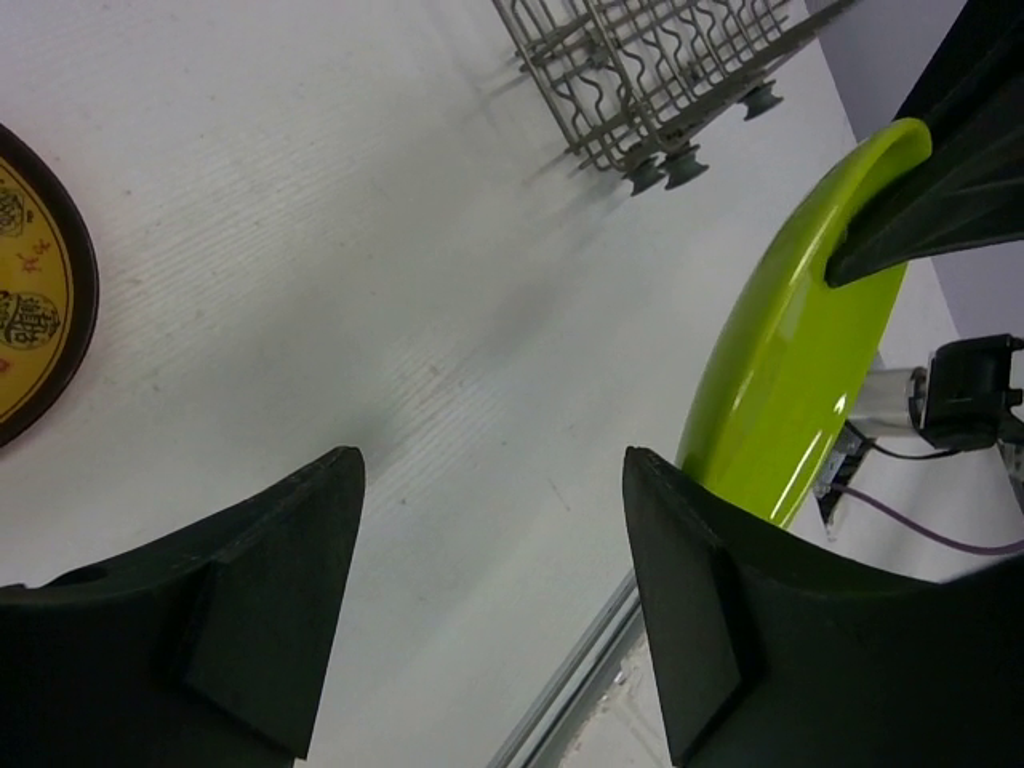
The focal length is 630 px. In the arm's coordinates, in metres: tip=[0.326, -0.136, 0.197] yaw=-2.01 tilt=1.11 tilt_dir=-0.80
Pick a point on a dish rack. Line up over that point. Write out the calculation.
Dish rack: pixel (634, 76)
Where the gripper would land: (273, 461)
Offset right in the picture ~ 0.251 m
Offset up in the picture ~ 0.292 m
Picture right, in the arm's axes = (cos(yaw), sin(yaw)) = (cos(-2.01), sin(-2.01)) = (-0.425, -0.905)
Picture up, in the arm's axes = (-sin(yaw), cos(yaw)) = (0.905, -0.425)
Move = offset right * picture right + offset up * picture up = 0.251 * (-0.425, -0.905) + 0.292 * (0.905, -0.425) = (0.158, -0.351) m
Target = tip + move = (0.326, -0.136) + (0.158, -0.351) = (0.484, -0.487) m
Length of the move = sqrt(0.158**2 + (-0.351)**2) = 0.385 m
Lined up before moving (within 0.02 m)? 0.385 >= 0.02, so no
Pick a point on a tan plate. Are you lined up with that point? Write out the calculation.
Tan plate: pixel (48, 260)
Where the gripper would land: (273, 461)
Offset right in the picture ~ -0.095 m
Offset up in the picture ~ 0.078 m
Picture right, in the arm's axes = (cos(yaw), sin(yaw)) = (cos(-2.01), sin(-2.01)) = (-0.425, -0.905)
Picture up, in the arm's axes = (-sin(yaw), cos(yaw)) = (0.905, -0.425)
Move = offset right * picture right + offset up * picture up = -0.095 * (-0.425, -0.905) + 0.078 * (0.905, -0.425) = (0.111, 0.053) m
Target = tip + move = (0.326, -0.136) + (0.111, 0.053) = (0.437, -0.083) m
Length of the move = sqrt(0.111**2 + 0.053**2) = 0.123 m
Lined up (within 0.02 m)? 0.123 >= 0.02, so no
